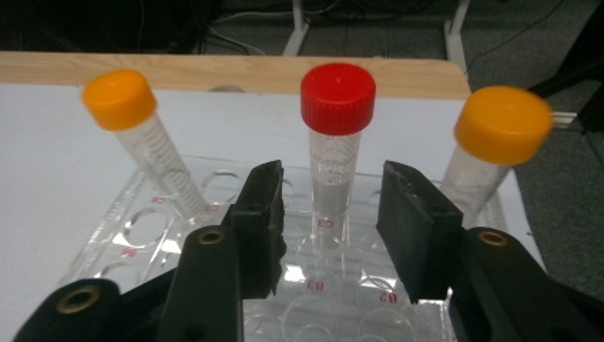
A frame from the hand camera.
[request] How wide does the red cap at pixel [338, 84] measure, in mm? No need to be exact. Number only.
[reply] 19
